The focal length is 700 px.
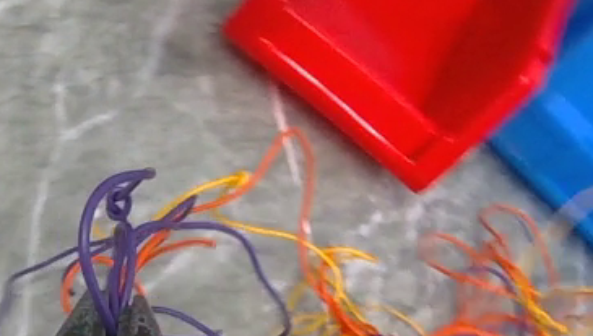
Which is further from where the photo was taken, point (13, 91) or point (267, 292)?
point (267, 292)

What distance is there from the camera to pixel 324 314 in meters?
0.321

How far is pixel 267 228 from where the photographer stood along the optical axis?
1.056 feet

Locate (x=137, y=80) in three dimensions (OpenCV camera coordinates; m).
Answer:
(-0.072, -0.040, 0.315)

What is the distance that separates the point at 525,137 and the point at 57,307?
0.244 metres

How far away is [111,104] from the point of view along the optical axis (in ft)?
0.996

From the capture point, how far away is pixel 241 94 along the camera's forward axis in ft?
1.123

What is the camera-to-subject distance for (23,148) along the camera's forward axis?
27.5 cm

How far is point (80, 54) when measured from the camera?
1.000 feet

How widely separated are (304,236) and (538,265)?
14.3cm

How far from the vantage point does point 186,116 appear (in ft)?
1.054

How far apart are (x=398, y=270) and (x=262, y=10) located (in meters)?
0.139

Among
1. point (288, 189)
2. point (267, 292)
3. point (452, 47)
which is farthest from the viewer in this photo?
point (452, 47)

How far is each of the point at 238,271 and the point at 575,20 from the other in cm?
20.5

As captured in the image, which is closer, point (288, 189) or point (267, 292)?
point (267, 292)

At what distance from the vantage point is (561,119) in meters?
0.362

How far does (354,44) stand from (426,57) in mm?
47

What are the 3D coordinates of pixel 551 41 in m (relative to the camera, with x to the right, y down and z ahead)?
(0.108, -0.054, 0.339)

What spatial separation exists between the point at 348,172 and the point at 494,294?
0.098 m

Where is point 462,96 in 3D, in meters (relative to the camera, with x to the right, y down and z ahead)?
(0.075, -0.033, 0.358)

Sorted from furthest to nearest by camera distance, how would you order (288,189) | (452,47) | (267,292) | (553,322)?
(452,47)
(553,322)
(288,189)
(267,292)

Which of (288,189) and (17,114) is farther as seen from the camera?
(288,189)

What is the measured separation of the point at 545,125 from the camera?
367 mm
